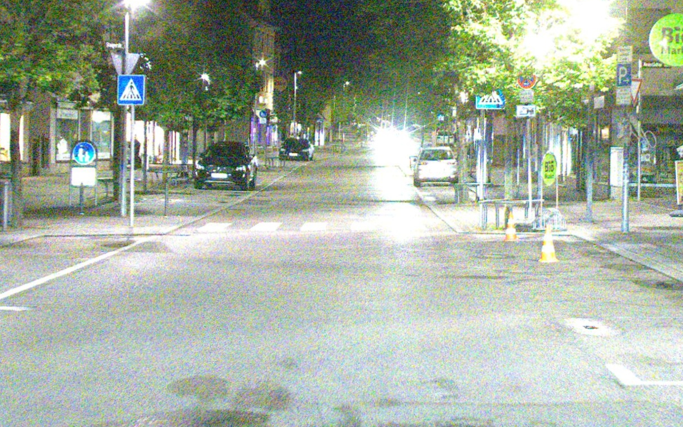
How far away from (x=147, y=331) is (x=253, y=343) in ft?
4.65

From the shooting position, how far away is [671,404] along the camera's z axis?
1209cm

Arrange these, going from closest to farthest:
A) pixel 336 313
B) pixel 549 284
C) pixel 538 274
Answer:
pixel 336 313 → pixel 549 284 → pixel 538 274

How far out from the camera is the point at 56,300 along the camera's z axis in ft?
66.0

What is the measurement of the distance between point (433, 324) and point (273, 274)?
726 centimetres

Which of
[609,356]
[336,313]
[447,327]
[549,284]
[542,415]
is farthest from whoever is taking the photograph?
[549,284]

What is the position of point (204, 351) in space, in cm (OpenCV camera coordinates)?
(-108, 109, 1534)

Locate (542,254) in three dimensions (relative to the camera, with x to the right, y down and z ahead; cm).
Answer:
(301, 61, 2879)

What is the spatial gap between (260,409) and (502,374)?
8.30 feet

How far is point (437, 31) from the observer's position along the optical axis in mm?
52397

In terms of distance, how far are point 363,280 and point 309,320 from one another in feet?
17.8

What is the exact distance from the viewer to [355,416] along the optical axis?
448 inches

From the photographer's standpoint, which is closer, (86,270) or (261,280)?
(261,280)

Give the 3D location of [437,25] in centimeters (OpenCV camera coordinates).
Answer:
(260, -506, 5214)

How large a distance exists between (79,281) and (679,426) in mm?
13285

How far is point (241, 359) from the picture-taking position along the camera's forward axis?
14.7 metres

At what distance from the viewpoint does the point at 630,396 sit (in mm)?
12412

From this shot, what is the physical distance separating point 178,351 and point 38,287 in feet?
22.9

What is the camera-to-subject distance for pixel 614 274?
24237mm

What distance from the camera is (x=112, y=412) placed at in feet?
38.4

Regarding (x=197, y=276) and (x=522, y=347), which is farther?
(x=197, y=276)

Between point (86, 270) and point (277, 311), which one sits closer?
point (277, 311)

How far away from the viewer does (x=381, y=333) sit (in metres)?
16.8
